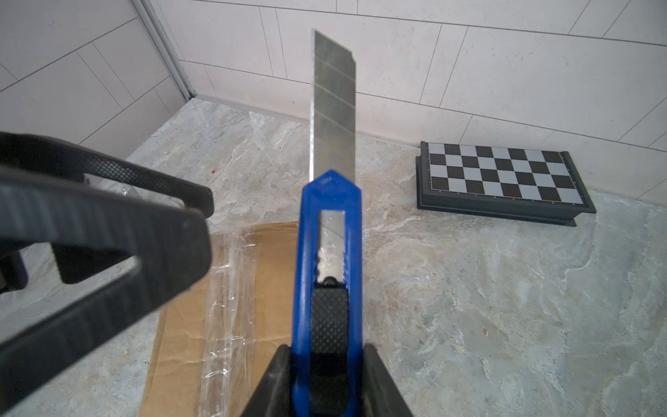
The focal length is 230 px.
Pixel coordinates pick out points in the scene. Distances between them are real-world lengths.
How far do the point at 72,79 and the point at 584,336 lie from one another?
38.14 inches

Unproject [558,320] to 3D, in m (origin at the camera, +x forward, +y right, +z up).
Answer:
(0.318, 0.322, -0.120)

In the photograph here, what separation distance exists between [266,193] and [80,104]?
0.450 m

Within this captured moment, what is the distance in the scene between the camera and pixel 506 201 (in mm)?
374

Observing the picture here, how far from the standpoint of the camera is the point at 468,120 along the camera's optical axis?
0.446 metres

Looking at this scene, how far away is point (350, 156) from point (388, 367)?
0.973 ft

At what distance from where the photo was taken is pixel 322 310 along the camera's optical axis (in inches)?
3.12

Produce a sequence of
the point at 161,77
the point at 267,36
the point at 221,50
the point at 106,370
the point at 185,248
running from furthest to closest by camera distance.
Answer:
the point at 161,77 → the point at 221,50 → the point at 267,36 → the point at 106,370 → the point at 185,248

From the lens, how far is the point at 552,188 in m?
0.379

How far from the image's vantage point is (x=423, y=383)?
0.292 m

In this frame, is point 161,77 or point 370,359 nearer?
point 370,359

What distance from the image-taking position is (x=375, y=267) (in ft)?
1.222

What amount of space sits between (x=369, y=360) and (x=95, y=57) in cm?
75.9

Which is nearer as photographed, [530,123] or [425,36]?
[425,36]

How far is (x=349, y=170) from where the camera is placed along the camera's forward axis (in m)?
0.096

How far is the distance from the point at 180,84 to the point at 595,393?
99.5cm

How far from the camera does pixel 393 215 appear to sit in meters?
0.418

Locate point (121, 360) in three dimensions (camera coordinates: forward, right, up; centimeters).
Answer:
(33.0, -28.1, -17.8)

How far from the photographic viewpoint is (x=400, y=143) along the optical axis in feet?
1.682

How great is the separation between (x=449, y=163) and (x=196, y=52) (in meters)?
0.640

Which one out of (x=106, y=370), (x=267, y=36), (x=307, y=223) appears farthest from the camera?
(x=267, y=36)

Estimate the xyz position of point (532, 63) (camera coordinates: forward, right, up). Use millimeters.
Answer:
(350, 315, 226)
